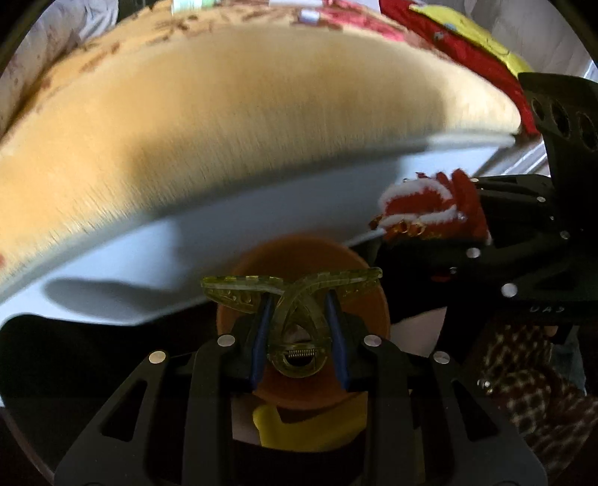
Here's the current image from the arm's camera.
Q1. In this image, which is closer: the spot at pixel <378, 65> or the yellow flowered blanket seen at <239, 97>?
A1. The yellow flowered blanket seen at <239, 97>

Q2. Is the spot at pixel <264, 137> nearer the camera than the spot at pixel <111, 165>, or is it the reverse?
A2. The spot at pixel <111, 165>

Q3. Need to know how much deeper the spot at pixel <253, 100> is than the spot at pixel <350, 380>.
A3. 3.6 cm

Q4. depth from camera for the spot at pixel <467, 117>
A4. 16.7 cm

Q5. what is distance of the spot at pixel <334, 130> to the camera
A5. 13.0 cm

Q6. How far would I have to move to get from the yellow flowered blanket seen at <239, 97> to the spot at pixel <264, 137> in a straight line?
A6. 2.7 cm

